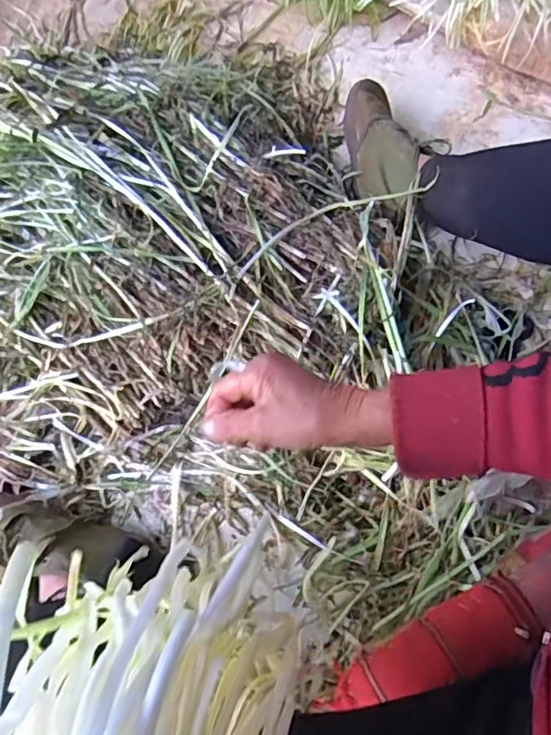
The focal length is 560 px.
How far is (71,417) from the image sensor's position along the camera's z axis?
2.321ft

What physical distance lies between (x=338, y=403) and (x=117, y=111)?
21.93 inches

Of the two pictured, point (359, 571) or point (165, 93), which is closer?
point (359, 571)

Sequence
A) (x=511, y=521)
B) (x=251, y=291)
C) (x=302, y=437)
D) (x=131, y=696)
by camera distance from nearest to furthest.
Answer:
(x=131, y=696), (x=302, y=437), (x=511, y=521), (x=251, y=291)

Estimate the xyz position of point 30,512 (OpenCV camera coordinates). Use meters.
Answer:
(-0.241, 0.145, 0.622)

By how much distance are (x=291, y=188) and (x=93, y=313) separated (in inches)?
10.65

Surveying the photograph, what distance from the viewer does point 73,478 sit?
0.68m

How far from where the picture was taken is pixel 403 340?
64.3cm

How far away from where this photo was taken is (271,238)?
0.64 meters

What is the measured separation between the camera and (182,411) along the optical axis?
692mm

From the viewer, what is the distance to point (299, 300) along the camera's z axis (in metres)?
0.64

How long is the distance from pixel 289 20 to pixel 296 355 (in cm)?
63.5

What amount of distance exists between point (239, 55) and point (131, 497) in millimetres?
694

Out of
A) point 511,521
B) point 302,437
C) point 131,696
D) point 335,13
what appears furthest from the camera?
point 335,13

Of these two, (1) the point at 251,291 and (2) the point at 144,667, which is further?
(1) the point at 251,291

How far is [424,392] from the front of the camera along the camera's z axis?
35.4cm

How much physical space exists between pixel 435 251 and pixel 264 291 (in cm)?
25.2

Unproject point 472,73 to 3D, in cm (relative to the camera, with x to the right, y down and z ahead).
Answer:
(31.8, -46.7, 83.4)

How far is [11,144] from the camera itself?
0.70 metres

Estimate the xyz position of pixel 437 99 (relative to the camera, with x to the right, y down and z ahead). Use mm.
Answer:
(255, -412, 816)

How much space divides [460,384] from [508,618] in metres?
0.27

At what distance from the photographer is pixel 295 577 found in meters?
0.61

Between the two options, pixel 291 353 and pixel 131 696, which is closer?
pixel 131 696
